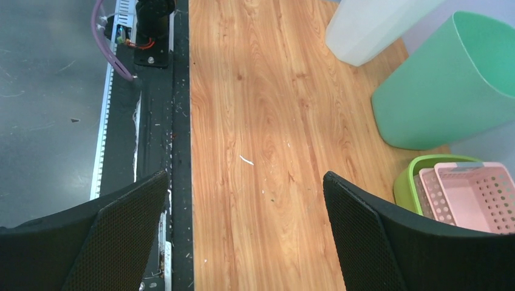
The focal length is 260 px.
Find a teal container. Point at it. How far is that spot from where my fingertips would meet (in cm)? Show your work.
Where the fingertips would meet: pixel (244, 178), depth: about 14.9 cm
Teal container: pixel (444, 98), depth: about 49.7 cm
Forward = object depth - fingertip depth = 49.7 - 14.9 = 34.8 cm
Right of the fingertips: about 37.0 cm
Down from the fingertips: about -10.7 cm
Straight-line distance = sqrt(forward^2 + right^2 + down^2) = sqrt(34.8^2 + 37.0^2 + (-10.7)^2) = 51.9 cm
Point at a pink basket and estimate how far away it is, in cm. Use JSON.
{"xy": [469, 188], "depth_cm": 62.4}
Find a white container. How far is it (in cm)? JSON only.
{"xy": [370, 22], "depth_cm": 61.6}
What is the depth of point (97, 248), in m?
0.084
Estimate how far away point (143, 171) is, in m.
0.469
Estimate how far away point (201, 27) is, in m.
0.649
